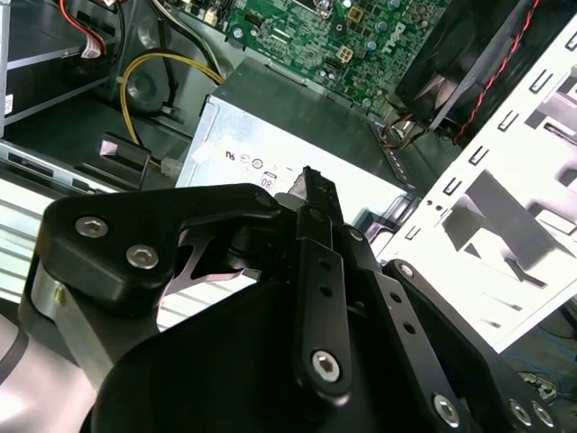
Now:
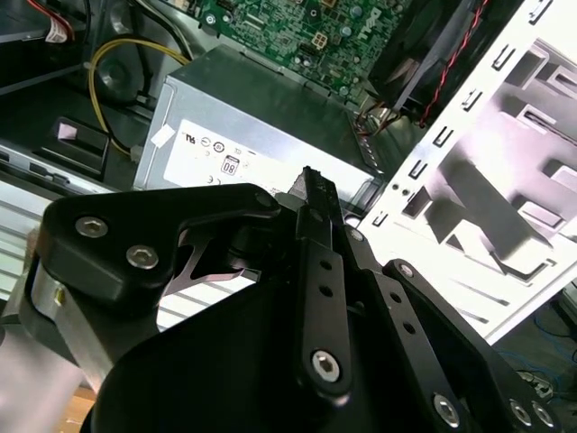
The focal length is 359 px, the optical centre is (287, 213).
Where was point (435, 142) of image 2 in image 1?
[471, 161]
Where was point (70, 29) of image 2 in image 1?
[103, 44]
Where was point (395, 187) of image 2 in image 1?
[429, 202]
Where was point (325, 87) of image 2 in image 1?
[347, 98]
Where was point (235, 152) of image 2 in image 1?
[273, 169]
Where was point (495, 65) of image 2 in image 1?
[532, 88]
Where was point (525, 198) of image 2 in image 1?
[541, 207]
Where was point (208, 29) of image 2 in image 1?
[235, 42]
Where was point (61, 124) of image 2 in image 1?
[104, 141]
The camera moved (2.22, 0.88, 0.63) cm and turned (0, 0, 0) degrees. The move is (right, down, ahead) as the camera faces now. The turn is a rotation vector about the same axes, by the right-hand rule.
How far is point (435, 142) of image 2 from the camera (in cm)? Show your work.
Same point in image 1: (471, 161)
Lens distortion: small
With the camera's turn undone = (471, 161) rotated by (0, 0, 0) degrees = (471, 161)
Disparity in x = 471 - 435 = 36 px
Pixels from centre = 471 - 287 = 184 px
Depth = (focal length * move right - pixels from centre * move ahead) / disparity = (359 * 2.22 - 184 * 0.63) / 36 = (796.98 - 115.92) / 36 = 681.06 / 36 = 18.9 cm
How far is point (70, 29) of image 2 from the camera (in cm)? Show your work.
Same point in image 1: (103, 44)
Lens distortion: small
With the camera's turn undone = (103, 44) rotated by (0, 0, 0) degrees = (103, 44)
Disparity in x = 103 - 70 = 33 px
Pixels from centre = 103 - 287 = -184 px
Depth = (focal length * move right - pixels from centre * move ahead) / disparity = (359 * 2.22 - (-184) * 0.63) / 33 = (796.98 - (-115.92)) / 33 = 912.9 / 33 = 27.7 cm
